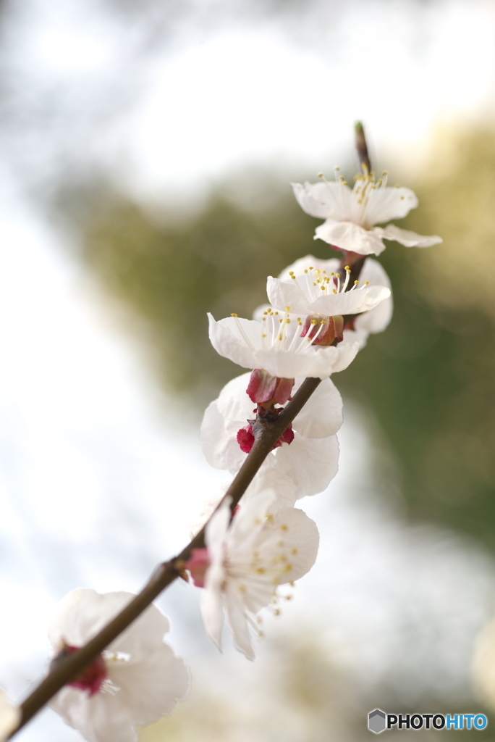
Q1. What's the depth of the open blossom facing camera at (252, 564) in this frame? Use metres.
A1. Approx. 0.155 m.

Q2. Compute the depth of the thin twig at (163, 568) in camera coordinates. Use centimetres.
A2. Approx. 14.3 cm.

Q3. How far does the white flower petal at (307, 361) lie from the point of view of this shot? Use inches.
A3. Approx. 6.2 in.

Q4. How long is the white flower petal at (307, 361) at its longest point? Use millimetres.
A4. Approx. 18 mm.

